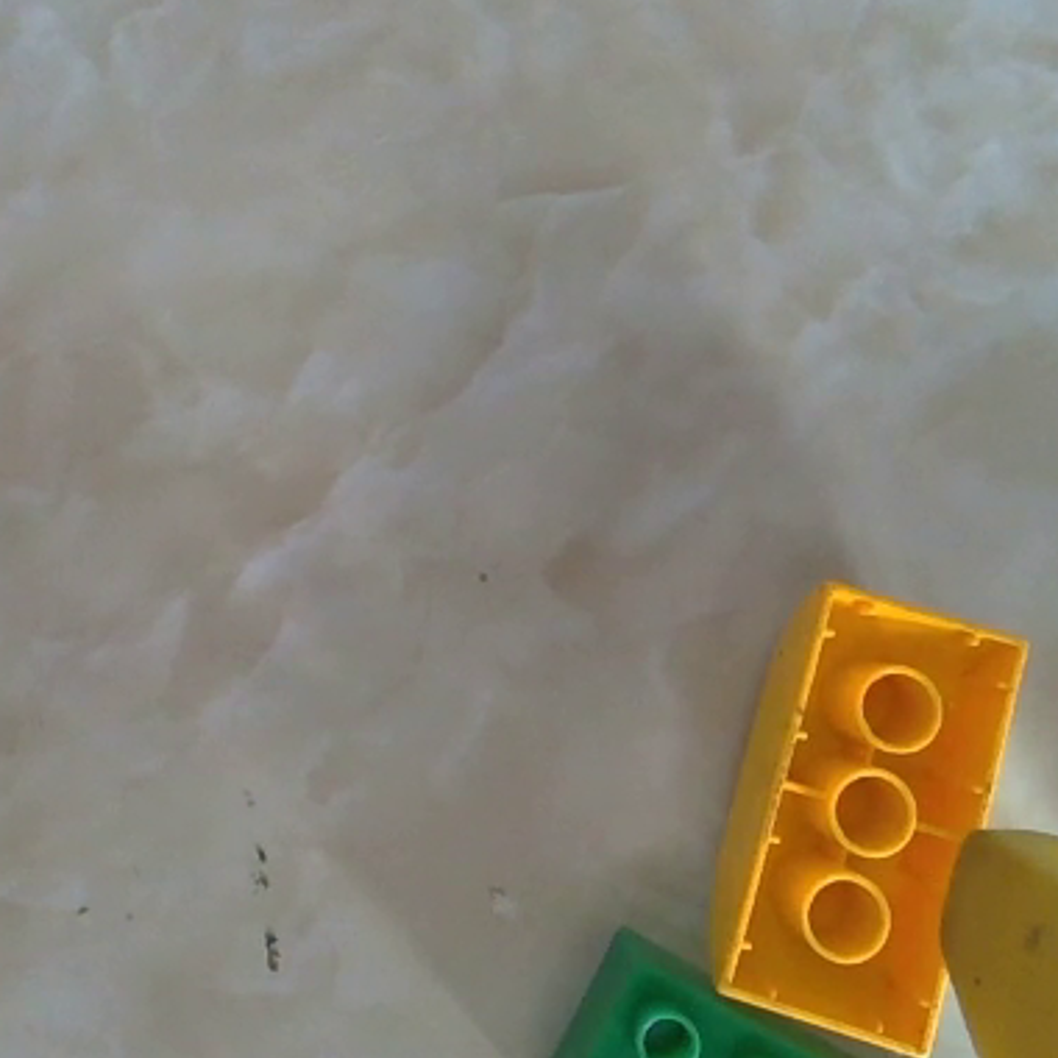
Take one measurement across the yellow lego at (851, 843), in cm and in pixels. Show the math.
Actual span ≈ 6.3 cm
Edges: (808, 1020), (909, 609)
Span in pixels = √((909 - 808)² + (1020 - 609)²) = 423 px
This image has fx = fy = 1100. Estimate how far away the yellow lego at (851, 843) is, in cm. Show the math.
Distance = focal length · actual span / span in pixels = 1100 · 6.3 / 423 = 16.4 cm
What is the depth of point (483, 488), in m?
0.196
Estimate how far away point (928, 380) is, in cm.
19.5
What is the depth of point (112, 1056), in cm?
18.6
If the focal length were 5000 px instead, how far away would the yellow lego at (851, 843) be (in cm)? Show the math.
Distance = focal length · actual span / span in pixels = 5000 · 6.3 / 423 = 74.5 cm
